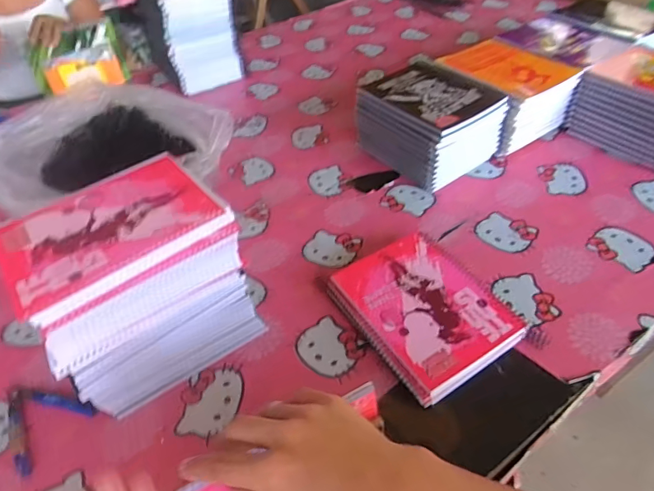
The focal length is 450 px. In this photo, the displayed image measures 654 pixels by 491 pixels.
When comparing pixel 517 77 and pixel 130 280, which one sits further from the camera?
pixel 517 77

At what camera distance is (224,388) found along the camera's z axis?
0.53m

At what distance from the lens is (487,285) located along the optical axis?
23.40 inches

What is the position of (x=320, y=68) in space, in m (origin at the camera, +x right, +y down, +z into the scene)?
(-0.017, -0.435, 1.103)

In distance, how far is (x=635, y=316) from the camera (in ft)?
1.83

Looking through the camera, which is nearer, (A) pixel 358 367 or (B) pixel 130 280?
(B) pixel 130 280

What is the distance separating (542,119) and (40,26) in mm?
1048

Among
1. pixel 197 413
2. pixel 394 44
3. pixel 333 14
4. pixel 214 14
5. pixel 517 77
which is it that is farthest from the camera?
pixel 333 14

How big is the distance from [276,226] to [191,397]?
11.61 inches

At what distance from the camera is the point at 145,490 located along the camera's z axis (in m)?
0.29

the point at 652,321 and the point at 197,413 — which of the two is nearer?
the point at 197,413

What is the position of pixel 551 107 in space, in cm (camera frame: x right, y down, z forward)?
(38.1, -23.4, 76.1)

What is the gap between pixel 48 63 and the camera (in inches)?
39.95

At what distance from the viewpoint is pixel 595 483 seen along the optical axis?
4.255 feet

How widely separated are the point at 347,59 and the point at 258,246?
0.70 meters

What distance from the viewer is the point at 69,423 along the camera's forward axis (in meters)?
0.51

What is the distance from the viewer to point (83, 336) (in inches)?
16.75

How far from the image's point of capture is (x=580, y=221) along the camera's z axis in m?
0.68

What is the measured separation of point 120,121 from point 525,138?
669mm

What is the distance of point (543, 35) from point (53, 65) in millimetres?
1062

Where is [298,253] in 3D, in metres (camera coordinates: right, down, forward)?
(-0.043, 0.012, 0.671)

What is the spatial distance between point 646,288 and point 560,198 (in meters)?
0.19

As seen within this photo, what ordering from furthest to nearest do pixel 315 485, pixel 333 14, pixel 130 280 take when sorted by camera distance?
1. pixel 333 14
2. pixel 130 280
3. pixel 315 485
